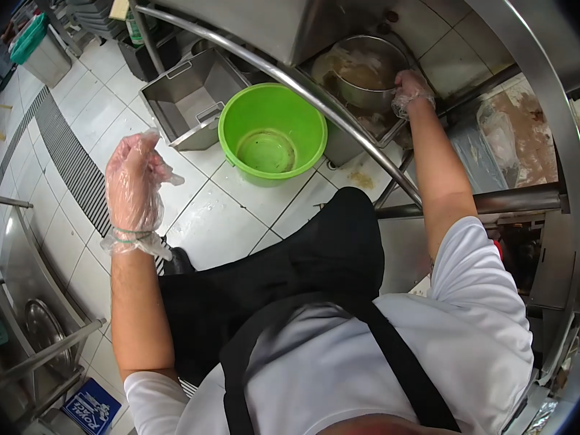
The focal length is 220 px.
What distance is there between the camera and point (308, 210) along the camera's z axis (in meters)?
0.867

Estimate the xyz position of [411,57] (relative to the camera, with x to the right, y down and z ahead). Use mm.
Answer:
(503, -657, 637)

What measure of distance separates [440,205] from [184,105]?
97.6 centimetres

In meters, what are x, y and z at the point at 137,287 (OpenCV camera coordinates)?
(-0.193, 0.088, 0.224)

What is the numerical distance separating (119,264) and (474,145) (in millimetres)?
953

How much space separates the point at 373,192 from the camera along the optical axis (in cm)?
94.5

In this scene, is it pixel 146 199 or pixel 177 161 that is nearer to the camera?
pixel 146 199

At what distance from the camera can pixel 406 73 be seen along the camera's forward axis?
368 millimetres

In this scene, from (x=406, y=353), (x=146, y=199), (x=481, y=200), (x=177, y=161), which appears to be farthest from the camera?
(x=177, y=161)

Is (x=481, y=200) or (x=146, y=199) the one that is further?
(x=481, y=200)

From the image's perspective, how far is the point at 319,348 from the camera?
0.232m

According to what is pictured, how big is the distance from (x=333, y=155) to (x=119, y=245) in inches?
31.59

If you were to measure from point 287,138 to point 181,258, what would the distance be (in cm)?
60.5

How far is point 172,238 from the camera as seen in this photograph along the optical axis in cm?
77.0

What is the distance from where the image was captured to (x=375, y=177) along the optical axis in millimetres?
951

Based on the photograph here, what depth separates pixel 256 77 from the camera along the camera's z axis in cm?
75.1

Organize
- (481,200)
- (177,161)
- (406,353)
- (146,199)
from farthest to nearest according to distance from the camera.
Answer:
(177,161)
(481,200)
(146,199)
(406,353)

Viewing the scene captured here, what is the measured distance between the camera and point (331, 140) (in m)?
0.854

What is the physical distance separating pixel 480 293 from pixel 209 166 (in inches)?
34.41

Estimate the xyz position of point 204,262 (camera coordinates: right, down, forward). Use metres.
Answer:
(-0.323, 0.172, 0.793)

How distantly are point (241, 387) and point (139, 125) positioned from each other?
1.029 metres

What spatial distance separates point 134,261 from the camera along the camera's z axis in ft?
0.724

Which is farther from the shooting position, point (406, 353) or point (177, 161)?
point (177, 161)
